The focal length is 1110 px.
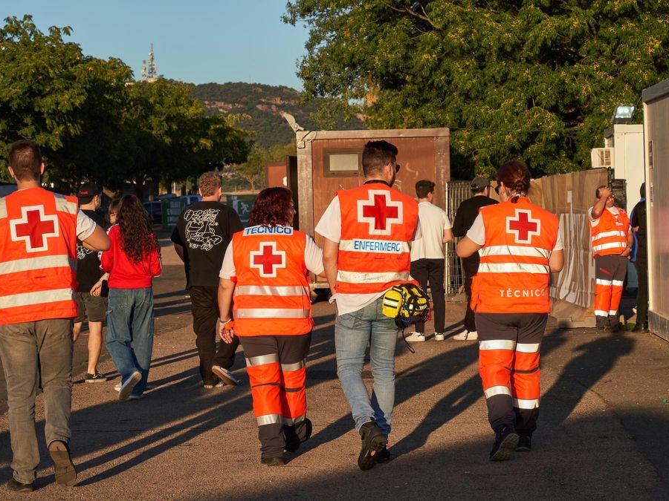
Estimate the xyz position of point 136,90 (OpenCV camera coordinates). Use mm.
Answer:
(-12970, -10513, 72928)

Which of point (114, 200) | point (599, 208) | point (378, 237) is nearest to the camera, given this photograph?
point (378, 237)

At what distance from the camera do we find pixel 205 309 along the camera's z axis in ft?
32.4

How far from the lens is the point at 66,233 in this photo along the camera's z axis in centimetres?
659

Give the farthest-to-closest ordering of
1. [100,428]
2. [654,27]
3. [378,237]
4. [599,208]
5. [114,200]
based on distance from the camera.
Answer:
1. [654,27]
2. [599,208]
3. [114,200]
4. [100,428]
5. [378,237]

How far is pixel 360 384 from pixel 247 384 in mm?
3563

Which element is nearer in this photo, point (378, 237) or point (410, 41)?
point (378, 237)

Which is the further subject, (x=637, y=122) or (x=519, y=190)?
(x=637, y=122)

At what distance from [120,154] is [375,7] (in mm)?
26200

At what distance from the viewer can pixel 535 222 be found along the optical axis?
7.07m

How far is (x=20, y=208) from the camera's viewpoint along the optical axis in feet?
21.3

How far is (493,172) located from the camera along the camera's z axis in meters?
28.6

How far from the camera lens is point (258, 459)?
7.12 metres

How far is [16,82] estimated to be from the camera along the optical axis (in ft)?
149

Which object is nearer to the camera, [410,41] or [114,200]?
[114,200]

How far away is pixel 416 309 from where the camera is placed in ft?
22.1

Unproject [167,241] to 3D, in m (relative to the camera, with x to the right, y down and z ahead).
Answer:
(-7.42, -0.40, 49.50)

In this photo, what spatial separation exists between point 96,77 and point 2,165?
7.60 meters

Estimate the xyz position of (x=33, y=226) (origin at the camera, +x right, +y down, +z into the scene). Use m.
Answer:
(-1.75, -0.14, 6.50)

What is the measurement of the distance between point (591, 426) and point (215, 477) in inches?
111

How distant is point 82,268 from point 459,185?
368 inches

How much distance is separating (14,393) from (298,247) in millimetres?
1903

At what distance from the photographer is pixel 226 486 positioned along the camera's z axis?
6.40m
